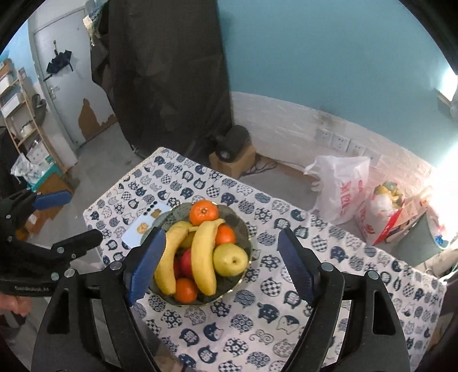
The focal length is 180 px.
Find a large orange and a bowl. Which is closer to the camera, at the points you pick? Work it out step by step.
Large orange: pixel (202, 211), depth ≈ 36.4 cm
Bowl: pixel (179, 213), depth ≈ 43.0 cm
Depths: 36.4 < 43.0
Answer: large orange
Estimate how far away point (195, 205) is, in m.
0.378
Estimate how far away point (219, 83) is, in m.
0.804
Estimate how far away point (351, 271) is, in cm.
26.8
